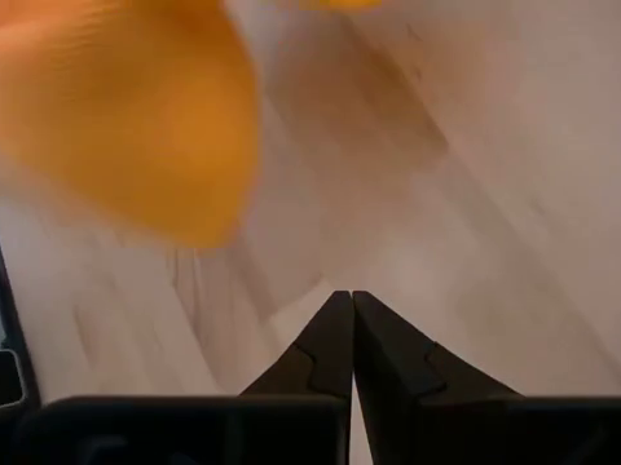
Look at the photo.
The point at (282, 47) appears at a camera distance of 0.264 metres.
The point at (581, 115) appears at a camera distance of 0.187 metres.
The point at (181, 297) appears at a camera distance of 0.270 metres.
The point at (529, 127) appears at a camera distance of 0.196 metres.
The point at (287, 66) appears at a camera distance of 0.260 metres.
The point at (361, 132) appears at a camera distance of 0.232 metres.
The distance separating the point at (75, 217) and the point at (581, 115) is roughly 0.336 metres.
